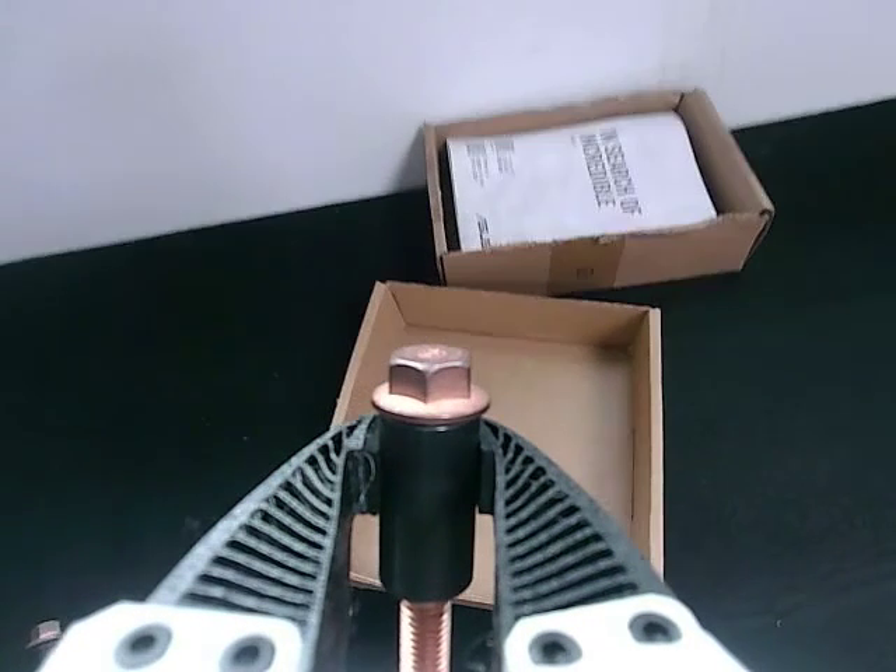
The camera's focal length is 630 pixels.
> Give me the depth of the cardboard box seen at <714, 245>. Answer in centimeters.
~36.0 cm.
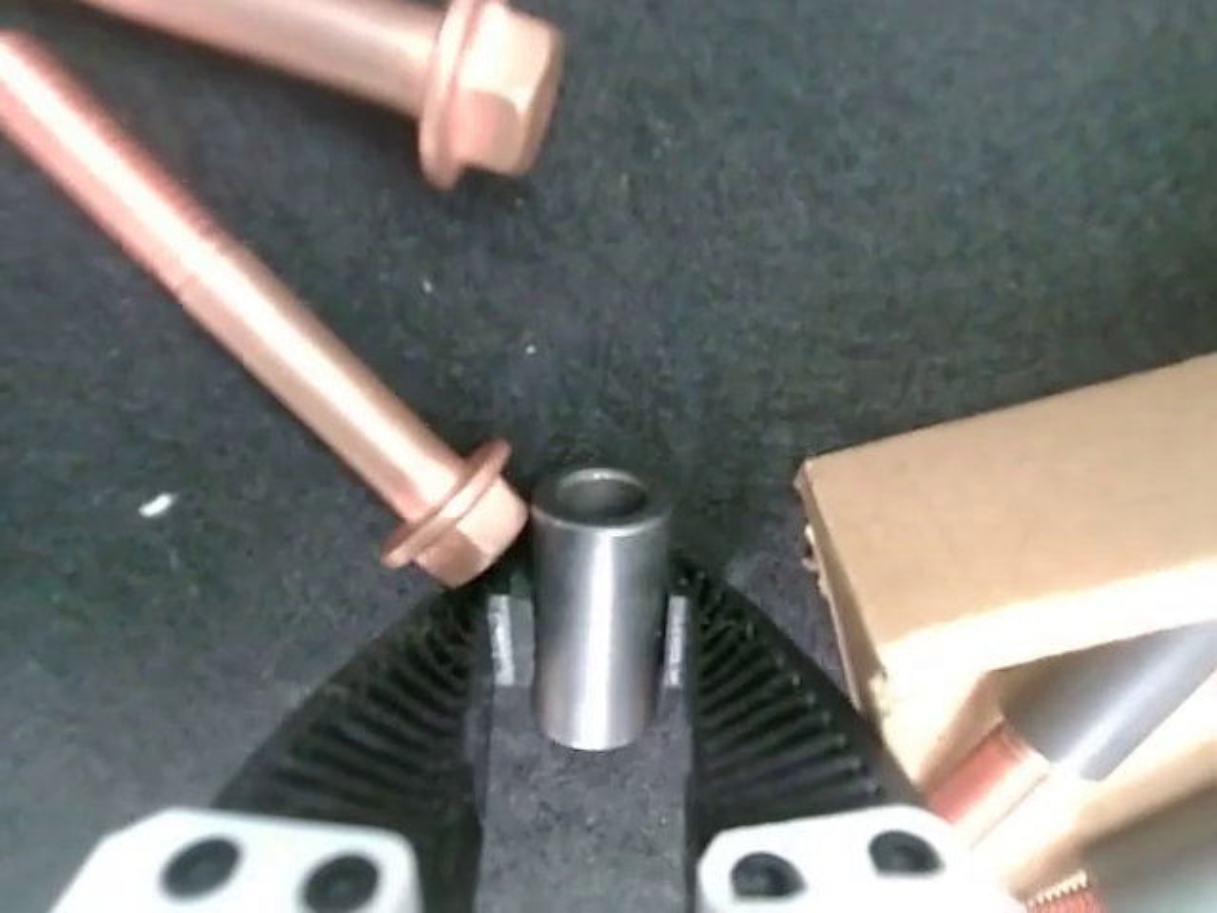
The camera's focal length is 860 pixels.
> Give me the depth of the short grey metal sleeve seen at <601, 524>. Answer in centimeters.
~10.6 cm.
